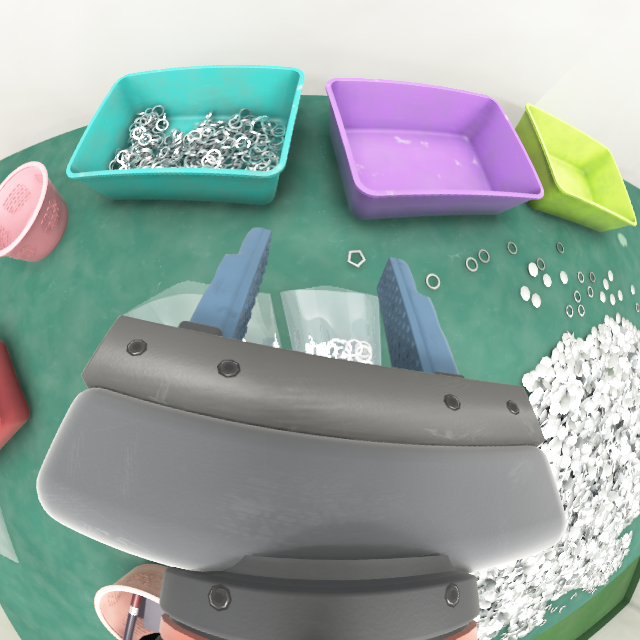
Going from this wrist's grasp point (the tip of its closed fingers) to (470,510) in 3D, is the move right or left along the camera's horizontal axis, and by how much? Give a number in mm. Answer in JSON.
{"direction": "right", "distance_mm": 24}

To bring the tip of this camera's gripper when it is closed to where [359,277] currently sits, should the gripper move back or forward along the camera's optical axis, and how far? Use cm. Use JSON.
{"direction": "forward", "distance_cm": 20.6}

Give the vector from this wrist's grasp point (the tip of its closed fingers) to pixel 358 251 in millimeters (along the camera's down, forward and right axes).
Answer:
(-51, 207, 42)

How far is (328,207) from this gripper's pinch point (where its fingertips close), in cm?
24.2

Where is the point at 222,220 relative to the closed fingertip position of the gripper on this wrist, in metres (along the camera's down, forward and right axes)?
(-0.091, 0.199, -0.121)

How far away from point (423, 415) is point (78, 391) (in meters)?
0.41

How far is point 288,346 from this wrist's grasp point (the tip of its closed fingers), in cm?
19.9

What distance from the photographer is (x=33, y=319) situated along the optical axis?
0.989 ft

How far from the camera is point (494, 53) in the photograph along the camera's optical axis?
33.1 centimetres

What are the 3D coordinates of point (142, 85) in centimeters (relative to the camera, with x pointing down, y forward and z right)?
(-32.8, 29.6, -24.8)

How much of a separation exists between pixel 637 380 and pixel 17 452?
104.2 cm

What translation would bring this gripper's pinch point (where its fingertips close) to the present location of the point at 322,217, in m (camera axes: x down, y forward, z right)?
(-0.095, 0.213, 0.000)

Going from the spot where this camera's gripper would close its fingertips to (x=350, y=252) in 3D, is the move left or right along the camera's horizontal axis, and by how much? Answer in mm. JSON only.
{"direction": "right", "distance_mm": 32}

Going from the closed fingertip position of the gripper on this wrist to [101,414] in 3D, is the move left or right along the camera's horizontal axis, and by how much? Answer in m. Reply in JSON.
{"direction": "left", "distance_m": 0.042}

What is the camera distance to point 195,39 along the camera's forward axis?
0.31m

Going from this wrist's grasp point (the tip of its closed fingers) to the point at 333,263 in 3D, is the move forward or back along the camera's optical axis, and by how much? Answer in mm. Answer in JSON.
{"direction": "forward", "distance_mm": 205}

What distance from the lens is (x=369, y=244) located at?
0.36m

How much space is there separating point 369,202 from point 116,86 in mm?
385
